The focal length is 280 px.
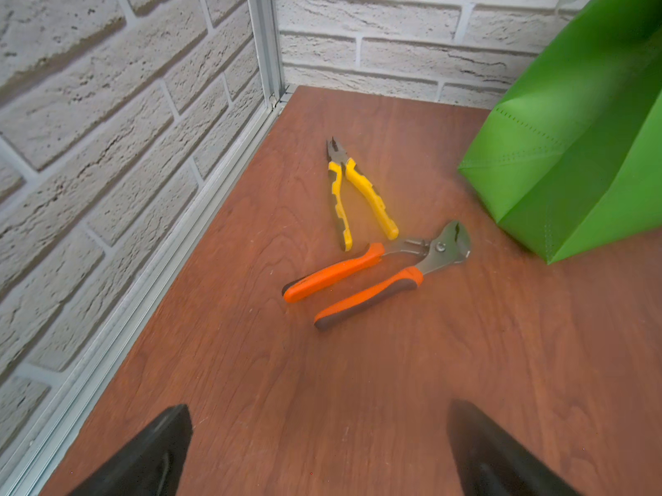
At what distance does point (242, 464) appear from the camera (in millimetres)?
198

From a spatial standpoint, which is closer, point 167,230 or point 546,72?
point 546,72

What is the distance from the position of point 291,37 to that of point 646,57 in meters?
0.464

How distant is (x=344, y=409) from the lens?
0.218 m

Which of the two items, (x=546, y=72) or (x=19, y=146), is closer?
(x=19, y=146)

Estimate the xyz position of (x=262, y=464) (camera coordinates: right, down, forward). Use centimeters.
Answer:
(-5.1, 14.8, 19.8)

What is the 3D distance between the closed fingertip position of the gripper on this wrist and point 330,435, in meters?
0.140

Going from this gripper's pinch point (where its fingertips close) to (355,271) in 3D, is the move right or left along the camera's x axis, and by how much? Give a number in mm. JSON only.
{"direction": "right", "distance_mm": 28}

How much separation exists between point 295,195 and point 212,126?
164 millimetres

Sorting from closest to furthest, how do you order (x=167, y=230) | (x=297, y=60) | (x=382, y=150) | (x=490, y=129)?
1. (x=490, y=129)
2. (x=167, y=230)
3. (x=382, y=150)
4. (x=297, y=60)

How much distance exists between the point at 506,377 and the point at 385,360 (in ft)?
0.326

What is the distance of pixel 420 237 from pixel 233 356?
22.2 cm

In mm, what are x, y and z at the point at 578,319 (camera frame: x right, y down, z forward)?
(227, 62, 262)

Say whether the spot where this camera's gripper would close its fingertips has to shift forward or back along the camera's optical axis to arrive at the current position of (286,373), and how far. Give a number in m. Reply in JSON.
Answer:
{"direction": "forward", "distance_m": 0.140}

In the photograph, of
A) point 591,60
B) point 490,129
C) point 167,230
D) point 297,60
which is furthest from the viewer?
point 297,60

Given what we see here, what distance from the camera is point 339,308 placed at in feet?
0.814

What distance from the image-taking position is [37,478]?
213 millimetres

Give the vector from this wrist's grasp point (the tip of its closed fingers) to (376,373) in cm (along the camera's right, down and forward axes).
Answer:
(4.1, 4.6, 14.0)

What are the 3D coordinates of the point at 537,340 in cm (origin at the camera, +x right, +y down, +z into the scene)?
(18.2, 7.7, 25.1)

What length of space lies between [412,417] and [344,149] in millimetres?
325

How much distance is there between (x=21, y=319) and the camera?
0.212m

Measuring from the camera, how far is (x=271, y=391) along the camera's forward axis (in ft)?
0.741

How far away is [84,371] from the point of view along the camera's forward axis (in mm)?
255

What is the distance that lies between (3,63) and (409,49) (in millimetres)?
490

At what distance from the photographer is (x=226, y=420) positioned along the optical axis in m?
0.215

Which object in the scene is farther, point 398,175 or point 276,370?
point 398,175

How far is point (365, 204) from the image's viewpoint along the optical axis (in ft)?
1.125
